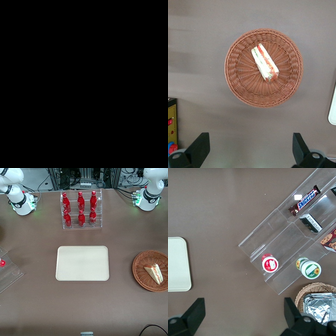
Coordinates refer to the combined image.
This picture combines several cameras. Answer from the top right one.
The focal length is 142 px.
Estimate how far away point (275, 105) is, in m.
0.556
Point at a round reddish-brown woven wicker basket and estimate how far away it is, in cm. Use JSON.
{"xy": [240, 80], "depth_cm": 58.1}
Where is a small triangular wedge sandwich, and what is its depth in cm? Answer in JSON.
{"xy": [264, 63], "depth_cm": 47.8}
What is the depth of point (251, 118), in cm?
62.3
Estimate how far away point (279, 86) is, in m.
0.586
